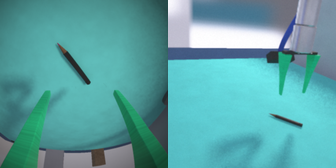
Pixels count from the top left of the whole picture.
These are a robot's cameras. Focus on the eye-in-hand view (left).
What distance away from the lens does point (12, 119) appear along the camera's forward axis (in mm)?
232

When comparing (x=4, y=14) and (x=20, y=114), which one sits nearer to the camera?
(x=4, y=14)

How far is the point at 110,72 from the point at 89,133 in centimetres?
26.3

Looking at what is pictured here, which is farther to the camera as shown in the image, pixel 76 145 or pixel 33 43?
pixel 76 145

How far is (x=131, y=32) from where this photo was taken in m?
0.119

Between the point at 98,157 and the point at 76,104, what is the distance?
220.4 centimetres

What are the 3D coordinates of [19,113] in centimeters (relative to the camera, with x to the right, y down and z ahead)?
(-20.0, 9.4, 21.0)

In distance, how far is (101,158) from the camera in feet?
5.001

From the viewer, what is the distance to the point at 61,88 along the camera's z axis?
0.169m

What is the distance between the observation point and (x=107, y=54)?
0.139 metres

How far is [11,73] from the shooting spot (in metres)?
0.136

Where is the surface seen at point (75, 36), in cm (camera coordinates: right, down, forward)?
(-1.1, -7.2, 11.8)

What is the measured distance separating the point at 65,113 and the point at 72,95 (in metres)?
0.069

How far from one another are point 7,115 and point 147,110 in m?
0.528

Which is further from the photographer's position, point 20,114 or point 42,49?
point 20,114

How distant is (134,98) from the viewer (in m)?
0.213

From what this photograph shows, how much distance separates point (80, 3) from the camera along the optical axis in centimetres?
8.9

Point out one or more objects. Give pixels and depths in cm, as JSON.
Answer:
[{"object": "pencil", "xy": [74, 65], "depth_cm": 13.7}]
